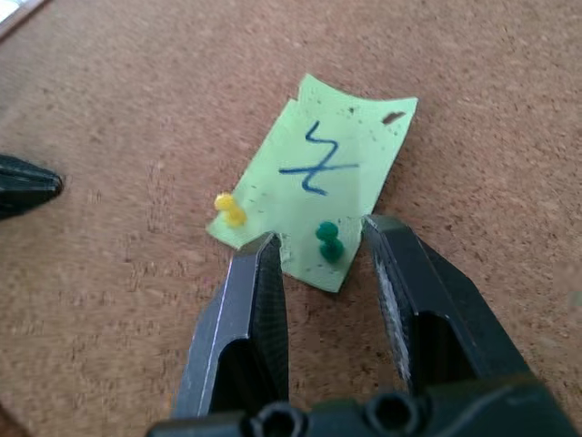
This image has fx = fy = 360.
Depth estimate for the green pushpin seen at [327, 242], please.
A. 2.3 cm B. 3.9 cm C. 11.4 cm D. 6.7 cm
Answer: C
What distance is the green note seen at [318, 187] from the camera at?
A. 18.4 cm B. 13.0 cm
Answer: B
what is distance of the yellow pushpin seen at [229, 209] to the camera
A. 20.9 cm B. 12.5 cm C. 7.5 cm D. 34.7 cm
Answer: B
